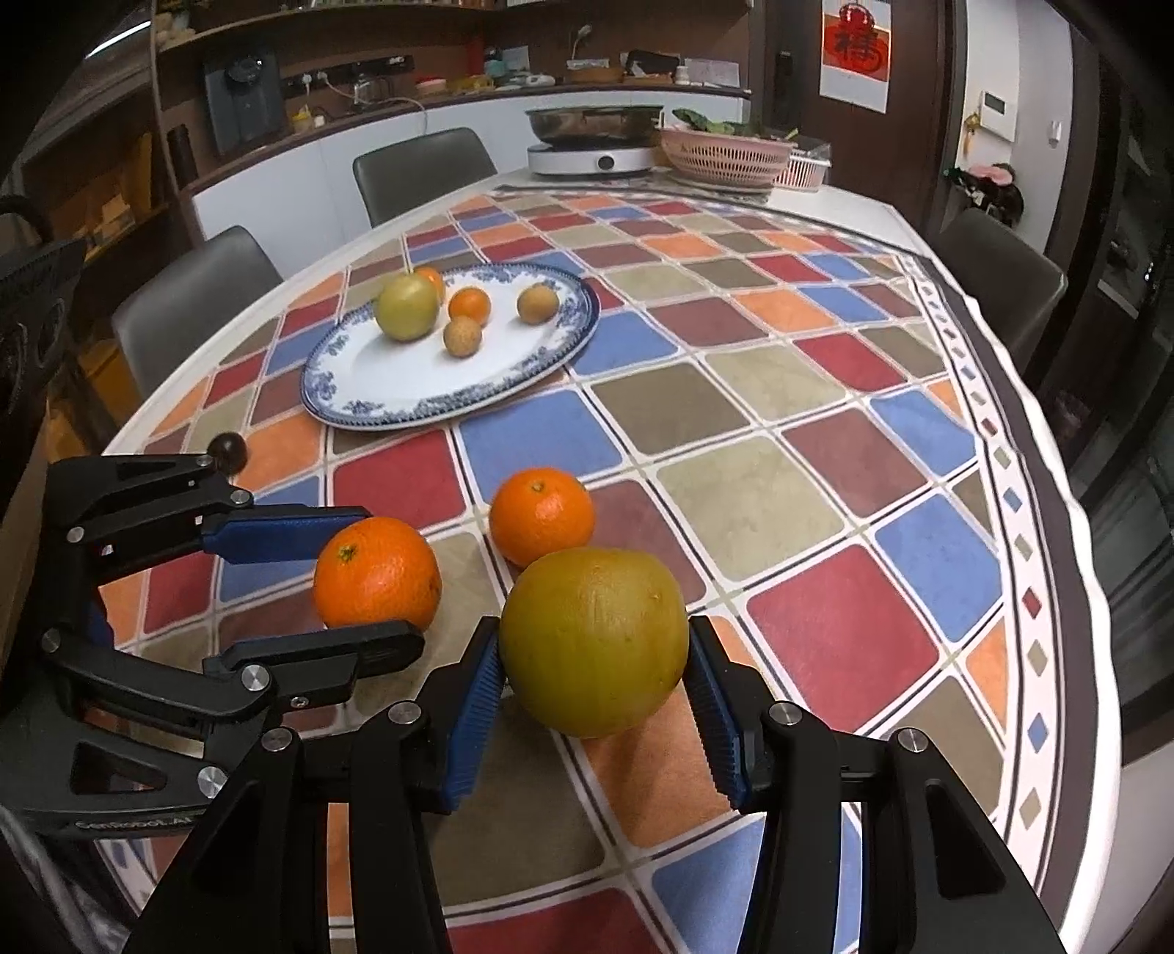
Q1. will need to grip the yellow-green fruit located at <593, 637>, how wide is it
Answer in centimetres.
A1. Approximately 4.6 cm.

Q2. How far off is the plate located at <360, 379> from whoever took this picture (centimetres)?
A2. The camera is 26.9 cm from the plate located at <360, 379>.

